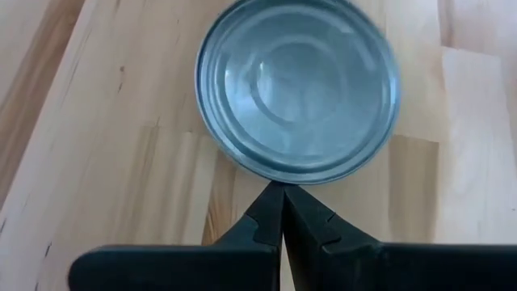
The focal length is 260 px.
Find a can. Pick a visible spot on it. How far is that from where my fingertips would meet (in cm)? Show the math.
Where the fingertips would meet: pixel (284, 193), depth ≈ 11.0 cm
Can: pixel (299, 79), depth ≈ 12.6 cm
Forward = object depth − fingertip depth = 12.6 − 11.0 = 1.6 cm
Right of the fingertips ≈ 0.9 cm
Down from the fingertips ≈ -5.2 cm
Distance = √(forward² + right² + down²) = √(1.6² + 0.9² + (-5.2)²) = 5.5 cm
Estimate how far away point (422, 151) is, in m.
0.15
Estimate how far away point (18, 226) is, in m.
0.11
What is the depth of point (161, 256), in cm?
3.5
